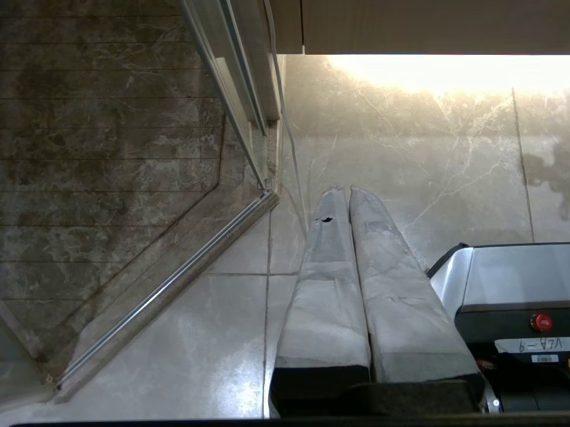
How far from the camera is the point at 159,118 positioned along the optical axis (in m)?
0.870

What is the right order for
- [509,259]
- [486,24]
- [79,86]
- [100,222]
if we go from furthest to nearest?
[79,86] → [100,222] → [486,24] → [509,259]

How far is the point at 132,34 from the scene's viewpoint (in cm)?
92.7

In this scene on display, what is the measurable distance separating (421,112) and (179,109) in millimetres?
537

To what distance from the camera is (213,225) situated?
0.792 metres

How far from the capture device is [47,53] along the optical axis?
92.3 centimetres

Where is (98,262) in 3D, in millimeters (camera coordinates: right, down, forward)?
(-366, 97, 783)

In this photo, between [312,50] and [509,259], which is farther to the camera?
[312,50]

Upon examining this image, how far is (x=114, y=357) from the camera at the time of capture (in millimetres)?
747

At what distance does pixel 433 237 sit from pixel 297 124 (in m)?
0.381

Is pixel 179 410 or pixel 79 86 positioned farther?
pixel 79 86

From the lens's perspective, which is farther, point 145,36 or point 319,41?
point 145,36

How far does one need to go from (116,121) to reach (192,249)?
33.9 cm

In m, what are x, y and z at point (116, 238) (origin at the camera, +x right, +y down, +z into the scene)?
(-0.336, 0.051, 0.794)

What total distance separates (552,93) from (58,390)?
3.774ft

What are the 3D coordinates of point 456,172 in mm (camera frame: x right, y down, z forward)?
(359, -86, 791)

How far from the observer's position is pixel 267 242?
2.621ft

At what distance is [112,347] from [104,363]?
1.49 inches

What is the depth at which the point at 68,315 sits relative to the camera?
2.504 feet

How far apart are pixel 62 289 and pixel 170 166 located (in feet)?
1.046

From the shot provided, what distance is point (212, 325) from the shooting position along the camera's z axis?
0.756m

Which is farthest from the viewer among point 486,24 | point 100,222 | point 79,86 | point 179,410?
point 79,86

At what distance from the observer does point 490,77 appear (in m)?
0.831
